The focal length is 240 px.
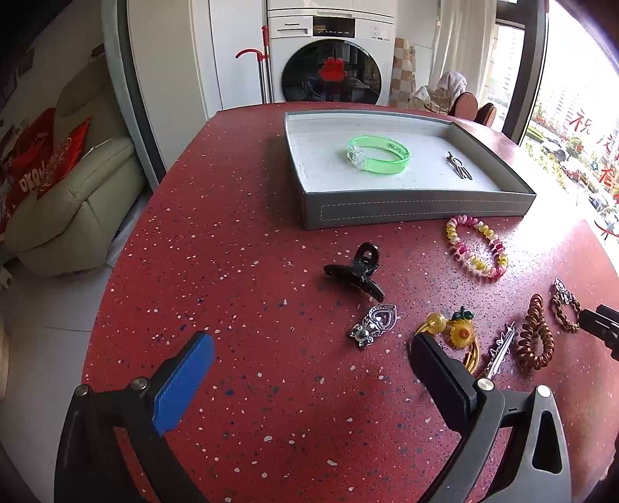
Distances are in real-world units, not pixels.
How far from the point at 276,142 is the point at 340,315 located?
25.9 cm

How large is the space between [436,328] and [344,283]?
0.068 metres

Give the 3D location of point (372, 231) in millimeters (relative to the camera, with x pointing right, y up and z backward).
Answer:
(49, 27, -189)

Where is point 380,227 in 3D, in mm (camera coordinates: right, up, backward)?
(57, 31, -192)

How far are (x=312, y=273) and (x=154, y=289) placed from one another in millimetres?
126

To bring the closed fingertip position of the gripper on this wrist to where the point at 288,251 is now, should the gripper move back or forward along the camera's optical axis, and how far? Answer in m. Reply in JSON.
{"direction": "forward", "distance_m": 0.047}

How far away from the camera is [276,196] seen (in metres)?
0.219

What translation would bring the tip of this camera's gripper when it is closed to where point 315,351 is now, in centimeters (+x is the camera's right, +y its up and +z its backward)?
(0.2, -1.5, -0.2)

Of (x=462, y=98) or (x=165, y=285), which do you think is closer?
(x=165, y=285)

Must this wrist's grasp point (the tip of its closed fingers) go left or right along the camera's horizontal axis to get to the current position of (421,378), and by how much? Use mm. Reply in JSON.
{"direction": "right", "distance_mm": 51}

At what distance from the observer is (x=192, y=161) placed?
11.06 inches

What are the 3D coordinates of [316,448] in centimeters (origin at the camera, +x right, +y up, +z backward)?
(0.2, -9.6, -9.8)

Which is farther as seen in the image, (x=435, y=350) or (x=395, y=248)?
(x=395, y=248)

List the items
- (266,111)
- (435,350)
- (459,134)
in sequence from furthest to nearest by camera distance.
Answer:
(266,111)
(459,134)
(435,350)

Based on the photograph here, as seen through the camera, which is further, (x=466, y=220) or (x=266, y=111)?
(x=266, y=111)

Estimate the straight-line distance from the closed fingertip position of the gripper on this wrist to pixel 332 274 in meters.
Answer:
0.040

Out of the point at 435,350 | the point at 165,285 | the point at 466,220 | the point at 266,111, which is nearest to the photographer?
the point at 435,350

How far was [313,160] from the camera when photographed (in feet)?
0.835

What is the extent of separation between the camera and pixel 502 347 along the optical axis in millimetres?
116

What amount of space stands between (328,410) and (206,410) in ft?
0.230

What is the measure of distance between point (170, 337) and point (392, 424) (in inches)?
5.86

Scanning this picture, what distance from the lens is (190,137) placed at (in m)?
0.789

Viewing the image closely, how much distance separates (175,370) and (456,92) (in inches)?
47.21

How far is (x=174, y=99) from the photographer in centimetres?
64.0

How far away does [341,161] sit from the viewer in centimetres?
25.1

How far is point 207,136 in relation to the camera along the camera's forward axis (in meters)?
0.332

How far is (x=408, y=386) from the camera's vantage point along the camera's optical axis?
0.117 metres
